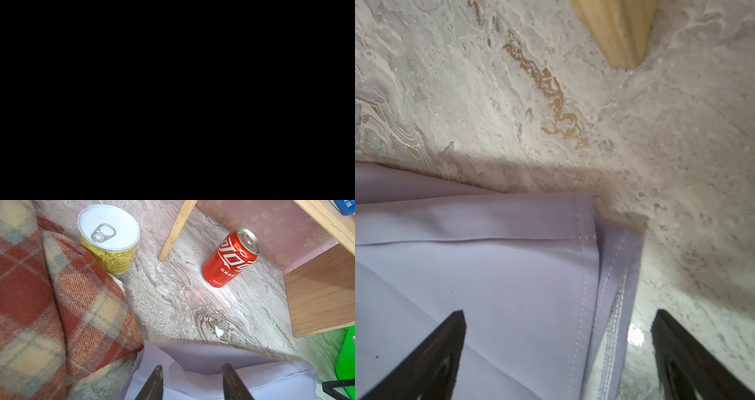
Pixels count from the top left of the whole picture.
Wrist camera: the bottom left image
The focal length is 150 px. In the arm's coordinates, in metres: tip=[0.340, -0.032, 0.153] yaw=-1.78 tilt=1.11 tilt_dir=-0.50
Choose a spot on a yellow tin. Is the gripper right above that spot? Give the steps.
Yellow tin: at (109, 238)
Going straight down, the gripper lands at: (140, 380)
Error right in the picture ~ -0.080 m
Error up in the picture ~ 0.148 m
Picture right, in the arm's axes = (cos(yaw), sin(yaw)) = (cos(-1.78), sin(-1.78)) = (-0.208, -0.978)
Picture up, in the arm's axes = (-sin(yaw), cos(yaw)) = (0.978, -0.208)
Move = error right * picture right + error up * picture up = -0.080 * (-0.208, -0.978) + 0.148 * (0.978, -0.208) = (0.161, 0.047) m
Target = tip + move = (0.340, -0.032) + (0.161, 0.047) = (0.501, 0.015) m
Length of the move = sqrt(0.161**2 + 0.047**2) = 0.168 m
Lined up (within 0.02 m)? 0.168 >= 0.02, so no
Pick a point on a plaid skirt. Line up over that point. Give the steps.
Plaid skirt: at (25, 292)
Going straight down, the gripper lands at: (140, 380)
Error right in the picture ~ -0.121 m
Error up in the picture ~ 0.056 m
Picture right, in the arm's axes = (cos(yaw), sin(yaw)) = (cos(-1.78), sin(-1.78)) = (-0.208, -0.978)
Picture up, in the arm's axes = (-sin(yaw), cos(yaw)) = (0.978, -0.208)
Move = error right * picture right + error up * picture up = -0.121 * (-0.208, -0.978) + 0.056 * (0.978, -0.208) = (0.080, 0.107) m
Target = tip + move = (0.340, -0.032) + (0.080, 0.107) = (0.420, 0.075) m
Length of the move = sqrt(0.080**2 + 0.107**2) = 0.134 m
Lined up to begin with (within 0.02 m)? 0.134 >= 0.02, so no
